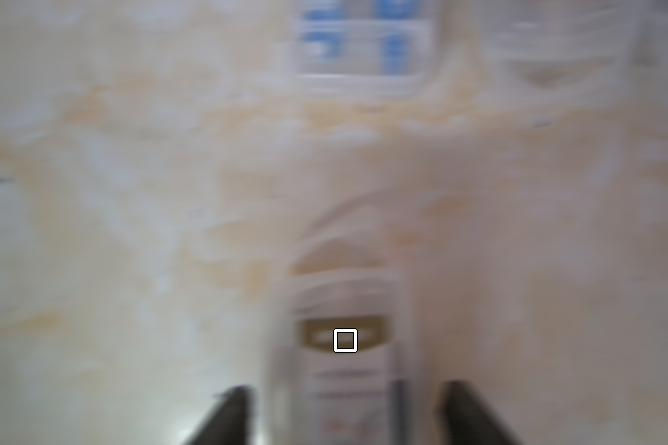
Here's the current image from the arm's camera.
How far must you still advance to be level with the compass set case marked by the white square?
0.6 cm.

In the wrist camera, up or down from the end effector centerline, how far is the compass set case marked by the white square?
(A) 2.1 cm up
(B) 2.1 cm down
(A)

